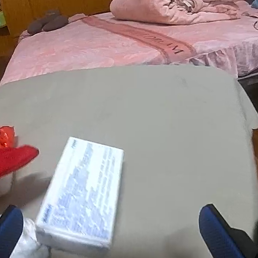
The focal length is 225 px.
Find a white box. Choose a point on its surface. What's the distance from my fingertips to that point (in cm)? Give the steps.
Where the fingertips would meet: pixel (113, 209), depth ≈ 12.9 cm
White box: pixel (85, 192), depth ≈ 17.2 cm
Forward = object depth - fingertip depth = 17.2 - 12.9 = 4.3 cm
Right of the fingertips ≈ -2.1 cm
Down from the fingertips ≈ -0.1 cm
Total distance = sqrt(forward^2 + right^2 + down^2) = sqrt(4.3^2 + (-2.1)^2 + (-0.1)^2) = 4.8 cm
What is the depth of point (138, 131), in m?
0.286
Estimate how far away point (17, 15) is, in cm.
250.1
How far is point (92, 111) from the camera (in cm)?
34.4
